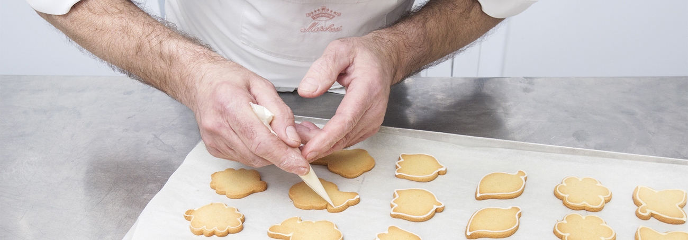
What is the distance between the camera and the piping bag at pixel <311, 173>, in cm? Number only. 60.8
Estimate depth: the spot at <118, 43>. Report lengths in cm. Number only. 69.2
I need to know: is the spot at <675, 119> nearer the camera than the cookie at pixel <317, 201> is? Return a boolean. False
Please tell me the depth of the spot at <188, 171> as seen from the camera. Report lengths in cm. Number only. 66.0
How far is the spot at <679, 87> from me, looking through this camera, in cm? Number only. 82.8
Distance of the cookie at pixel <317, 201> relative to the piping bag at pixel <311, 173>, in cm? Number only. 3.3
